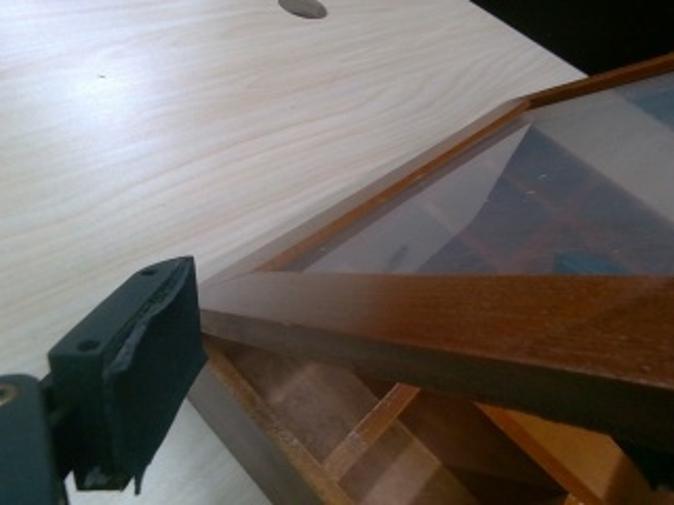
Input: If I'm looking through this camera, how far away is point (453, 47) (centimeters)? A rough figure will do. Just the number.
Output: 48
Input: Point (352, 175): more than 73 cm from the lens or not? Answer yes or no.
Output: No
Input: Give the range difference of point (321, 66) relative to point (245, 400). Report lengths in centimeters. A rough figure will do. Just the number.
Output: 25
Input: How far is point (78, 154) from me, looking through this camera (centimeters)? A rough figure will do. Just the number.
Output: 25
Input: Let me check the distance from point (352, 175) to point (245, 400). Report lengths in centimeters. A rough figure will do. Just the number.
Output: 20
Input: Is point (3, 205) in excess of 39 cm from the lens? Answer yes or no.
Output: No
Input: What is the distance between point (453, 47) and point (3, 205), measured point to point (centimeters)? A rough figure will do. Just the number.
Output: 43
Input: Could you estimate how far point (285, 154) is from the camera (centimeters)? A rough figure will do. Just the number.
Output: 30
